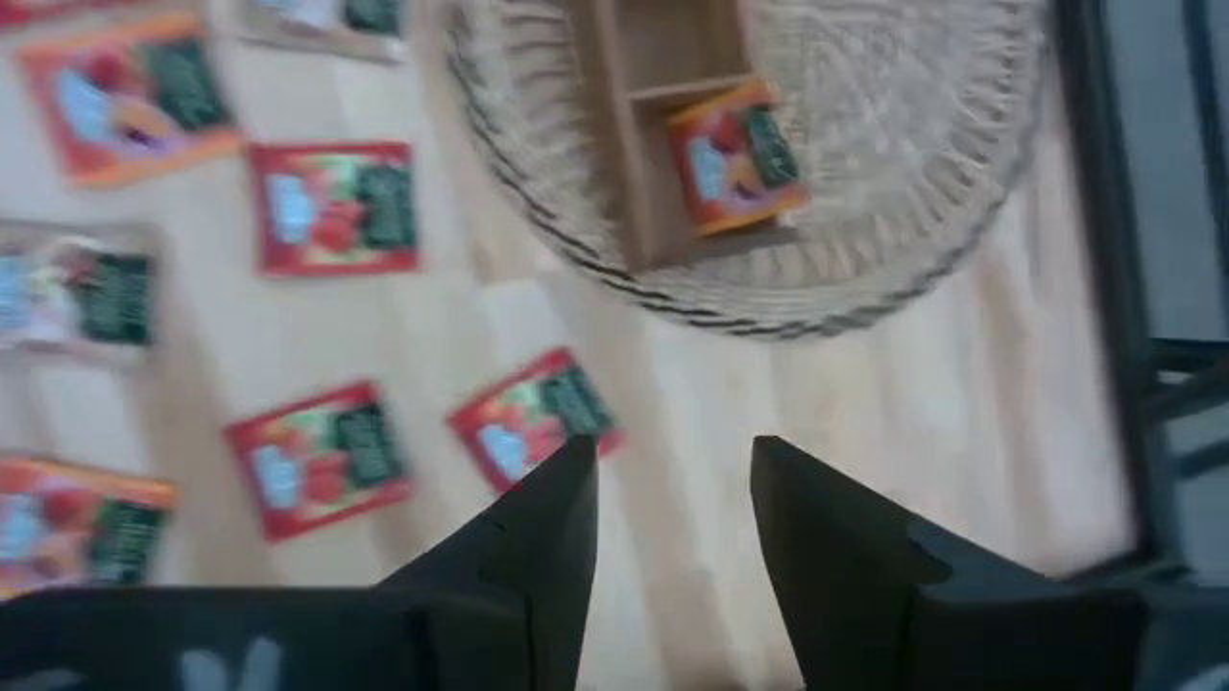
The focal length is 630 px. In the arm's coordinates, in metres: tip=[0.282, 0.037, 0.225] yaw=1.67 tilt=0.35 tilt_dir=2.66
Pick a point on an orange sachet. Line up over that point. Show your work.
Orange sachet: at (734, 158)
Where the gripper would land: (549, 353)
Offset right in the image ≈ 0.083 m
Offset up in the image ≈ 0.096 m
Image right, in the arm's axes = (cos(yaw), sin(yaw)) = (cos(1.67), sin(1.67)) = (-0.099, 0.995)
Image up, in the arm's axes = (-sin(yaw), cos(yaw)) = (-0.995, -0.099)
Move = offset right · image right + offset up · image up = 0.083 · (-0.099, 0.995) + 0.096 · (-0.995, -0.099) = (-0.104, 0.073) m
New position = tip + move = (0.282, 0.037) + (-0.104, 0.073) = (0.178, 0.110) m
Length of the move = √((-0.104)² + 0.073²) = 0.127 m
Already lined up (within 0.02 m)? 0.127 ≥ 0.02, so no
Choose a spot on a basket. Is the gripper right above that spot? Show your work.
Basket: at (903, 212)
Where the gripper would land: (549, 353)
Offset right in the image ≈ 0.218 m
Offset up in the image ≈ 0.085 m
Image right, in the arm's axes = (cos(yaw), sin(yaw)) = (cos(1.67), sin(1.67)) = (-0.099, 0.995)
Image up, in the arm's axes = (-sin(yaw), cos(yaw)) = (-0.995, -0.099)
Move = offset right · image right + offset up · image up = 0.218 · (-0.099, 0.995) + 0.085 · (-0.995, -0.099) = (-0.106, 0.208) m
New position = tip + move = (0.282, 0.037) + (-0.106, 0.208) = (0.176, 0.245) m
Length of the move = √((-0.106)² + 0.208²) = 0.233 m
Lined up (within 0.02 m)? 0.233 ≥ 0.02, so no
